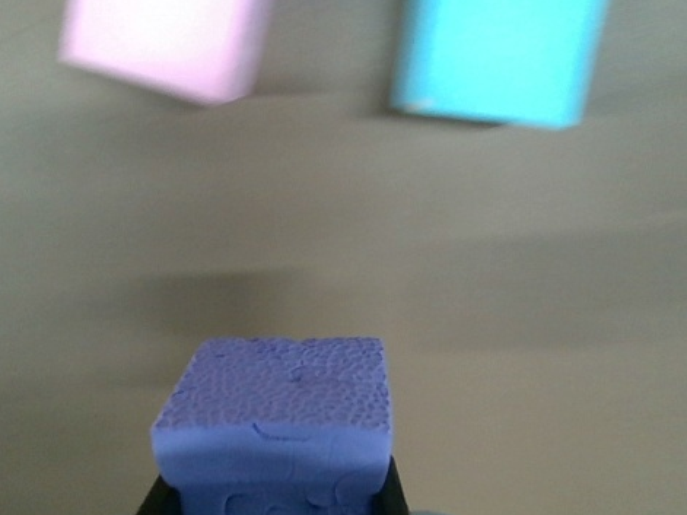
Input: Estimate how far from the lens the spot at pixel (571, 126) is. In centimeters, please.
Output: Approximately 27.7 centimeters.
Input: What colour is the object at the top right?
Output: Bright light blue
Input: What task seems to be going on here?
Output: The gripper may be about to pick up or move one of the objects on the surface, though it isn't clear which.
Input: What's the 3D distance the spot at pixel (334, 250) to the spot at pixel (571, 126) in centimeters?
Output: I get 13.0 centimeters.
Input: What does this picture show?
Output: Two blurry, differently coloured blocks lie on a plain brownish-grey surface, with a textured, rubbery-looking gripper tip at the bottom edge.
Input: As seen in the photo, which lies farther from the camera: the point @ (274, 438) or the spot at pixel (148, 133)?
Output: The spot at pixel (148, 133).
